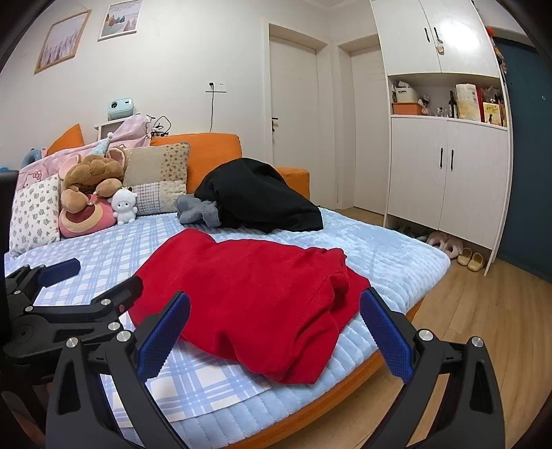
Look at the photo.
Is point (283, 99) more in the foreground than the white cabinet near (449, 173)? no
